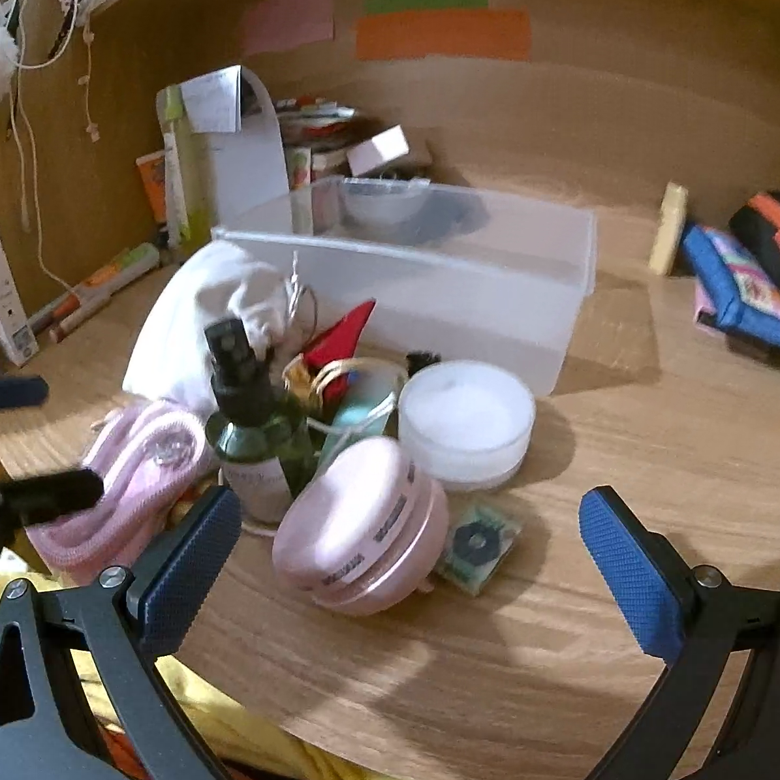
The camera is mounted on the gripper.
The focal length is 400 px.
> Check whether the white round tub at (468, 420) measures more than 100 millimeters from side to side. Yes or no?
No.
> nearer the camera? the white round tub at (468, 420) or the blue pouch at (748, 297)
The white round tub.
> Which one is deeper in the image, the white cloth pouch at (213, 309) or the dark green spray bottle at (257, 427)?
The white cloth pouch.
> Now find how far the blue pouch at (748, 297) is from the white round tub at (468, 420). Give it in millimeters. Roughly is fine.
253 millimeters.
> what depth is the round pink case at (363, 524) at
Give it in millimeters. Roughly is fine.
109 millimeters.
